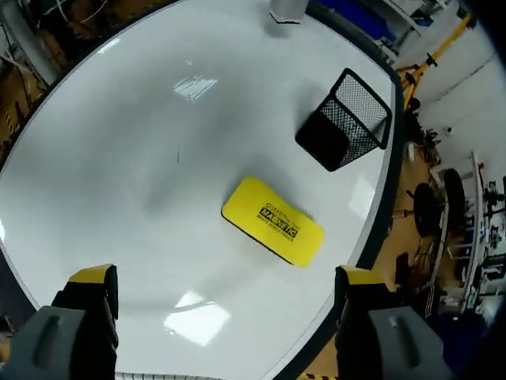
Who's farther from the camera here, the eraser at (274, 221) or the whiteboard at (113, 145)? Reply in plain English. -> Given the eraser at (274, 221) and the whiteboard at (113, 145), the farther one from the lens is the whiteboard.
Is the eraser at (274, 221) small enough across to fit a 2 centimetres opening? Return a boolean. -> false
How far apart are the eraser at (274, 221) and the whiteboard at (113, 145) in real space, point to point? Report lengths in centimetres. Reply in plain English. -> In the real scene, the eraser at (274, 221) and the whiteboard at (113, 145) are separated by 21 centimetres, point to point.
